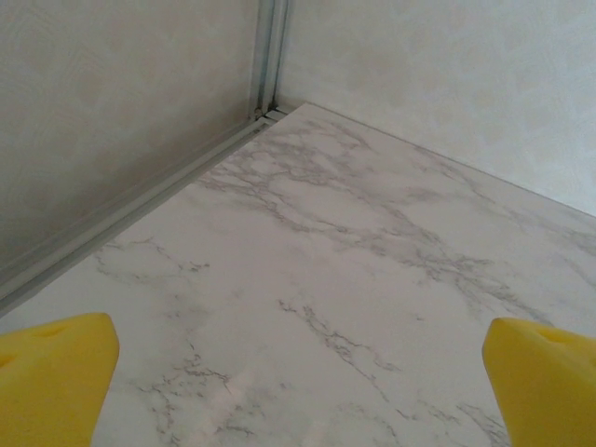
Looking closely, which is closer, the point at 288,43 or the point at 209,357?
the point at 209,357

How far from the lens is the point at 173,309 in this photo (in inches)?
10.06

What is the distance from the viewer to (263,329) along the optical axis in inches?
10.10

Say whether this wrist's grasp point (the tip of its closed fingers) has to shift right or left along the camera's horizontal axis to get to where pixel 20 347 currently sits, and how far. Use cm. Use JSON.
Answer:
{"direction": "left", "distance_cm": 5.7}

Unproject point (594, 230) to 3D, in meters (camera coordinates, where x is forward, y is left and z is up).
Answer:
(0.422, -0.348, -0.010)

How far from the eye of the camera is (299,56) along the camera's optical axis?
512mm

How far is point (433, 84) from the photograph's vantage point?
0.449 meters

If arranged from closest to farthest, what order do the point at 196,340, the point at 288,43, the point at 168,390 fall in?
the point at 168,390
the point at 196,340
the point at 288,43

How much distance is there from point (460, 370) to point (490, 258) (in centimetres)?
13.9

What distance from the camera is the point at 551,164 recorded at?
436mm

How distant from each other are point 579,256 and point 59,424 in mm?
462

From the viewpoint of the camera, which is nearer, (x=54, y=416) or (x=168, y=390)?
(x=54, y=416)

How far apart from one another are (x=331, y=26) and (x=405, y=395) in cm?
43.5

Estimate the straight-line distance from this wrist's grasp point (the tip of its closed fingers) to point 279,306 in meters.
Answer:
0.181

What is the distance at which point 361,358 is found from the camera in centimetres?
25.3

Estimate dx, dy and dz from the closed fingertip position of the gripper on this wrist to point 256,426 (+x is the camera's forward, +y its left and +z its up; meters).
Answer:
(0.114, 0.024, -0.089)

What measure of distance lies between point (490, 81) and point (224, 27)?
0.313 metres

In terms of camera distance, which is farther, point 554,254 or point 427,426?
point 554,254

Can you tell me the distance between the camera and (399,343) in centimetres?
26.7

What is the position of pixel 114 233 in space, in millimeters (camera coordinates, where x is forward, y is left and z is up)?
(301, 152, -9)

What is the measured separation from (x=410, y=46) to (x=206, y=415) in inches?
17.33

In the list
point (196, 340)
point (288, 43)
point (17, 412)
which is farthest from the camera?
point (288, 43)

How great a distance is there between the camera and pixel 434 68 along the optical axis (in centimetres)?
43.9

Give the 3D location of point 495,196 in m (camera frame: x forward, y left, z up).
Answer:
(0.438, -0.241, 0.030)

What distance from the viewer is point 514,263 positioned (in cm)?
35.4

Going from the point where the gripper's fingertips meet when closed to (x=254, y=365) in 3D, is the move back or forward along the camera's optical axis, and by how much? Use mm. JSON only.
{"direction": "forward", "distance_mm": 141}

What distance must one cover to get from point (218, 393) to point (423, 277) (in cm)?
19.6
